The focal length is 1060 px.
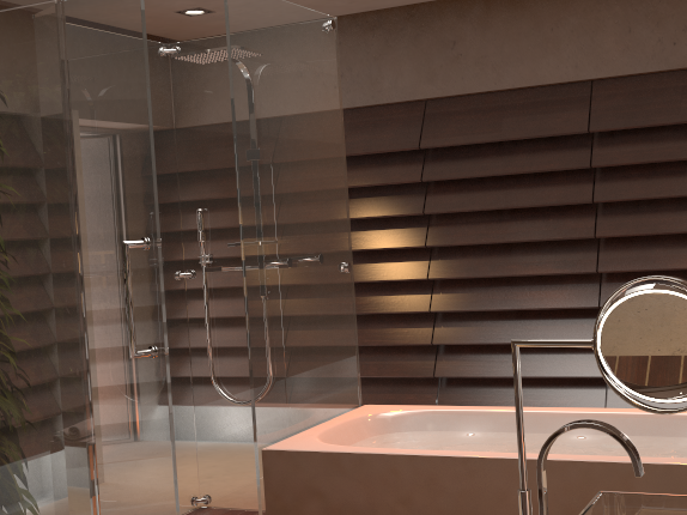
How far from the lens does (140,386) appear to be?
12.2 feet

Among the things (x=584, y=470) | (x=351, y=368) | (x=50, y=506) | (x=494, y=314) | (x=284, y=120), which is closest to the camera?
(x=50, y=506)

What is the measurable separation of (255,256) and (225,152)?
3.66ft

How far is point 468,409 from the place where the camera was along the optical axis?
4.39 m

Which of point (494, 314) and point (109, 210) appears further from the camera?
point (494, 314)

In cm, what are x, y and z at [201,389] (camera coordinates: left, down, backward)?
(67, 62, -503)

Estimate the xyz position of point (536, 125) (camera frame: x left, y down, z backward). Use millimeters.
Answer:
(-1067, -730, -5836)

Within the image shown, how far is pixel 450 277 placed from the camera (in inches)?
239

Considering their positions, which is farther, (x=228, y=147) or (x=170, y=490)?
(x=228, y=147)

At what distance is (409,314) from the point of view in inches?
248

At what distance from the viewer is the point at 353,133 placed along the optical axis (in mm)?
6366

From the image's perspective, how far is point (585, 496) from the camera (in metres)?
3.35

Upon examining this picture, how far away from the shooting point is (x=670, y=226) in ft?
18.1

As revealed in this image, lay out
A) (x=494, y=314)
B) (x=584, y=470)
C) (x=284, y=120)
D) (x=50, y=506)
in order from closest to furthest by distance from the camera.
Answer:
(x=50, y=506) → (x=584, y=470) → (x=284, y=120) → (x=494, y=314)

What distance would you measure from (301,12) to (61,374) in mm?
2503

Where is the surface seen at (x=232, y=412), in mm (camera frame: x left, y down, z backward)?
(516, 723, -4964)

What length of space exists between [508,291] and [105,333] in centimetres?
275

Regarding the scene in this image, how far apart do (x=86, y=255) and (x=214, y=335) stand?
3.71ft

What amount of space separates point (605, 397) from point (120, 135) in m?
3.23

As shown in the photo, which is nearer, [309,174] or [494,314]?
[309,174]

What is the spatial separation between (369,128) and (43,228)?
14.1ft

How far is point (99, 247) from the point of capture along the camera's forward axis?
389 centimetres

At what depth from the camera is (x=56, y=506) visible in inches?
85.5
